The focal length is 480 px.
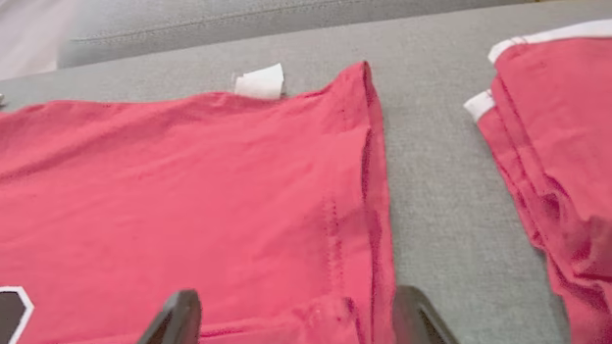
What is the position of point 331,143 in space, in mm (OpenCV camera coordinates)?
(12, -13, 242)

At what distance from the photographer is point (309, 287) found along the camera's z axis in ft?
0.59

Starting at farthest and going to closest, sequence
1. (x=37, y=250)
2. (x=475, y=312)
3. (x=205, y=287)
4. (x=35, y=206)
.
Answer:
(x=35, y=206)
(x=37, y=250)
(x=205, y=287)
(x=475, y=312)

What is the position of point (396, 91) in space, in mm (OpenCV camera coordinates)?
(50, -43, 283)

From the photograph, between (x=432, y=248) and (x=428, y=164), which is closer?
(x=432, y=248)

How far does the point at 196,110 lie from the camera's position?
0.27 meters

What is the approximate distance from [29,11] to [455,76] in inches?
76.75

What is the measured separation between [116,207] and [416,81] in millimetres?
178

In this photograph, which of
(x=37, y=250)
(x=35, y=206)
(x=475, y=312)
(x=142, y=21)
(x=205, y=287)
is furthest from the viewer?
(x=142, y=21)

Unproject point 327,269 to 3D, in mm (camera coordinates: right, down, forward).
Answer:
(8, 37, 184)

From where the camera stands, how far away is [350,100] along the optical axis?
0.834ft

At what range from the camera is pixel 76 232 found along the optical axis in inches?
8.65

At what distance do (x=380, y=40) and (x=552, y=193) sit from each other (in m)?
0.20

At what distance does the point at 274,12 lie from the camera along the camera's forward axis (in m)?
0.54

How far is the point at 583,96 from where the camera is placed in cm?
20.4

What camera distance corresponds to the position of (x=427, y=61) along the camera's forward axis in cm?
31.1

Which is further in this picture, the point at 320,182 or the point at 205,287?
the point at 320,182

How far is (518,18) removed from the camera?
0.36 metres

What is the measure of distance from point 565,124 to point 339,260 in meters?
0.10

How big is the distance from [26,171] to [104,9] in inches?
15.12

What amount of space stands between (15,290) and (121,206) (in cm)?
6.0

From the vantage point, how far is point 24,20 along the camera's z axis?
1.75m

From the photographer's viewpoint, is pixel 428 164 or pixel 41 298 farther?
pixel 428 164
